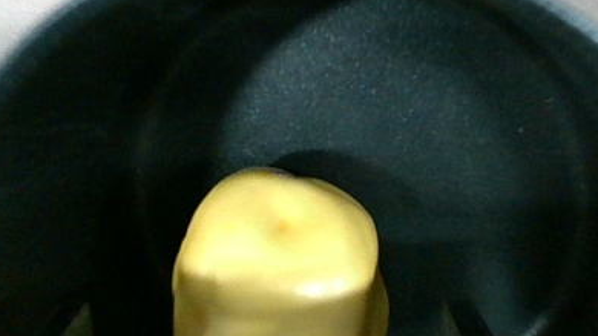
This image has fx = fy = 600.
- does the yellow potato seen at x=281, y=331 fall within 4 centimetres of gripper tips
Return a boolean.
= true
